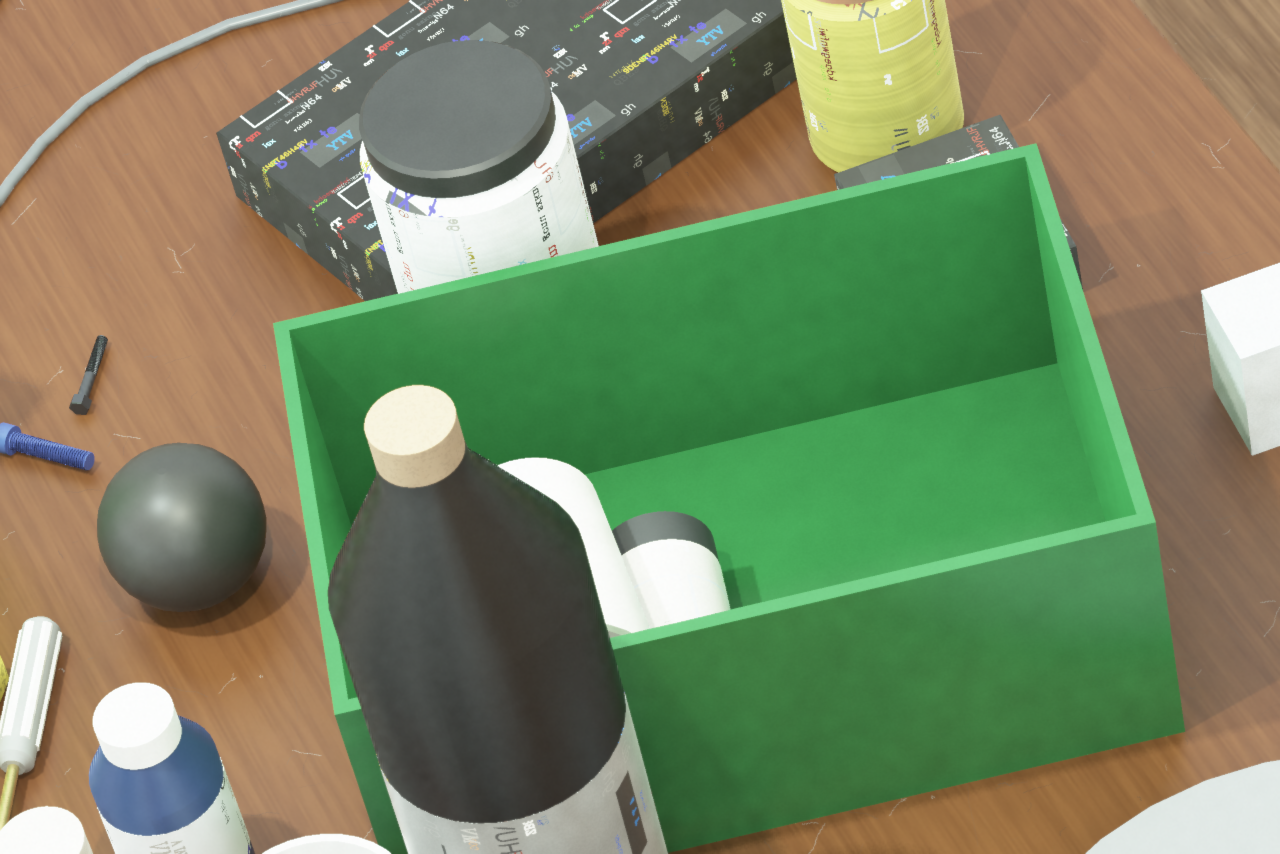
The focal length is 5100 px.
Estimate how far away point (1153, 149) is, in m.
2.107
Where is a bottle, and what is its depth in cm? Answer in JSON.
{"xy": [483, 653], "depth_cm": 166.8}
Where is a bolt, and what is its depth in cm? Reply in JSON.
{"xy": [89, 377], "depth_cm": 211.2}
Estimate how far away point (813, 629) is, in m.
1.825
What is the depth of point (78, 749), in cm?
198.5
